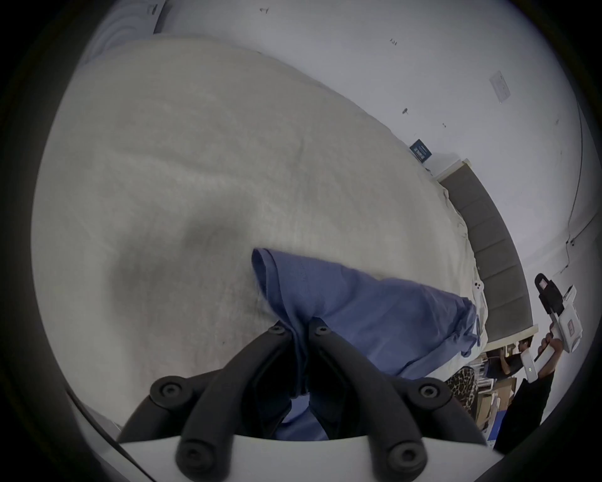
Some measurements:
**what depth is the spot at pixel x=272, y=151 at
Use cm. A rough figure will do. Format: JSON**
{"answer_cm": 20}

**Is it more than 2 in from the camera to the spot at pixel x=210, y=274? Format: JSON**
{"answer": true}

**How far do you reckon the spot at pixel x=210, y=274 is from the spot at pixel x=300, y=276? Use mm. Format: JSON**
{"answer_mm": 66}

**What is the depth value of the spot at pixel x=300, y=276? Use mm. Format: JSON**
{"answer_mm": 125}

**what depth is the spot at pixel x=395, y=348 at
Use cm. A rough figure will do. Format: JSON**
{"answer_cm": 17}

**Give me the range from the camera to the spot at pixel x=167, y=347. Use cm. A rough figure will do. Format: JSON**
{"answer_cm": 8}

